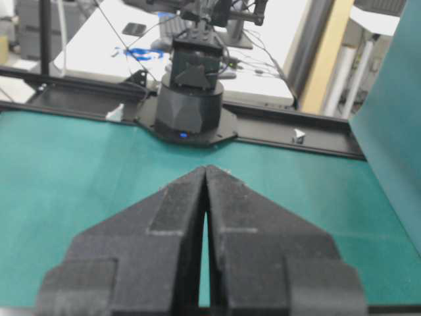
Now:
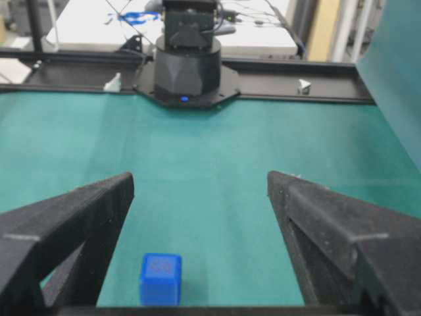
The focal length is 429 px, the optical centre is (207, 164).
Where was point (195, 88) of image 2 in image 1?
[195, 126]
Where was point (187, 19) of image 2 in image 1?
[195, 60]
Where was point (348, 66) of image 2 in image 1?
[341, 121]
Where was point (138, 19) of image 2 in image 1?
[143, 55]
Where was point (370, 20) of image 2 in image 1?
[362, 81]
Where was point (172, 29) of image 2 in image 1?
[179, 69]
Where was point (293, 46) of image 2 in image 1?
[290, 97]
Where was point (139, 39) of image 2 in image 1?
[145, 74]
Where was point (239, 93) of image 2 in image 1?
[236, 136]
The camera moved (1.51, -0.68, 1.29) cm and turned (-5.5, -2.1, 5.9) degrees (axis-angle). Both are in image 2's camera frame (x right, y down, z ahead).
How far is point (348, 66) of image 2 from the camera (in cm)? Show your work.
Same point in image 1: (341, 121)
Lens distortion: small
With the camera's turn undone = (341, 121) rotated by (5.5, 2.1, -5.9) degrees = (353, 63)
Shift in x = 353 − 348 = 5 px, too small to triangulate
Depth by eye ≈ 87.8 cm
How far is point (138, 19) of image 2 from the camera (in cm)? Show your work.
Same point in image 1: (143, 55)
Lens distortion: small
With the camera's turn undone = (143, 55) rotated by (5.5, 2.1, -5.9) degrees = (144, 17)
Shift in x = 144 − 138 = 6 px, too small to triangulate
Depth by eye ≈ 108.7 cm
